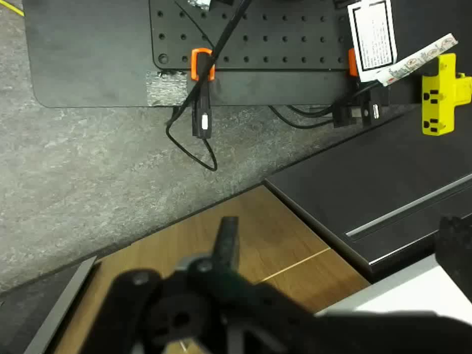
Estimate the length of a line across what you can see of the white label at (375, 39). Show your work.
Real size: about 5.3 cm
Endpoints: (353, 42), (394, 37)
Size in pixels = sqrt((394 - 353)^2 + (42 - 37)^2) = 41 px
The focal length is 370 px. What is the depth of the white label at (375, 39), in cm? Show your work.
Distance from the camera = focal length * real size / size in pixels = 370 * 5.3 / 41 = 47.8 cm
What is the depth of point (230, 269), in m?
0.12
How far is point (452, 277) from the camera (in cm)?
14.7
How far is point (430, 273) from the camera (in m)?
0.47
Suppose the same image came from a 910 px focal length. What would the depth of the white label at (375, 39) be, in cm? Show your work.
Distance from the camera = focal length * real size / size in pixels = 910 * 5.3 / 41 = 117.6 cm
